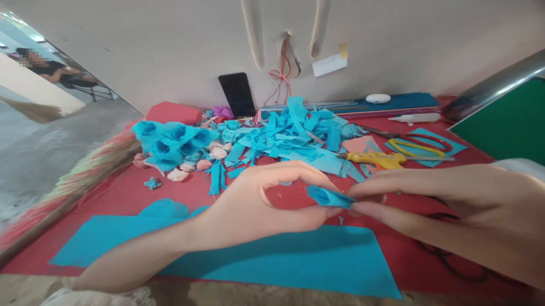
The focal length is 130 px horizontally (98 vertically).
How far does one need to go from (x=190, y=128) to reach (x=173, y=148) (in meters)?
0.07

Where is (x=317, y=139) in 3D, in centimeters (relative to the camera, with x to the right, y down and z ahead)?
(12.7, -4.3, 33.5)

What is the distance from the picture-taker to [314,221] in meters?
0.08

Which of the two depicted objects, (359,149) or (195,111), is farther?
(195,111)

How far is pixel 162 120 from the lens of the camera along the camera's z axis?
34.9cm

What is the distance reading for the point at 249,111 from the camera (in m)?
0.44

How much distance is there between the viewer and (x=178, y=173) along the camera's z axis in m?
0.29

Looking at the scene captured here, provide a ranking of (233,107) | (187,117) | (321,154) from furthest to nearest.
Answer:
(233,107), (187,117), (321,154)

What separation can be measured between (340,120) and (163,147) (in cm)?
42.9

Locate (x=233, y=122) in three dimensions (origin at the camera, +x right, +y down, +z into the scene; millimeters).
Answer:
(-91, -112, 375)

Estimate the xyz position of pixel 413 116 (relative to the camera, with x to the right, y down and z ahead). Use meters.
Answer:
(0.386, -0.125, 0.351)

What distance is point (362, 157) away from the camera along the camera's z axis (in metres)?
0.28

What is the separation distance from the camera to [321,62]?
0.32 meters

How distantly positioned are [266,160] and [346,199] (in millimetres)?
245

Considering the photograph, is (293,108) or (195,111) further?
(195,111)

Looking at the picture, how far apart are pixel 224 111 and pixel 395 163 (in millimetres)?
468

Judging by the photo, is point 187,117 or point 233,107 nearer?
point 187,117

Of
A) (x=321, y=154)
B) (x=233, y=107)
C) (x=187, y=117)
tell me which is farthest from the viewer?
(x=233, y=107)

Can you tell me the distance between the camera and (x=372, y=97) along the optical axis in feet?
1.33

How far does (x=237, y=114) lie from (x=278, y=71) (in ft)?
0.64

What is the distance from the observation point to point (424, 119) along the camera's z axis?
352 mm

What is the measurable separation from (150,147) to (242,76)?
32.0 cm

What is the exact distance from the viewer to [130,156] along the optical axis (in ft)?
1.17
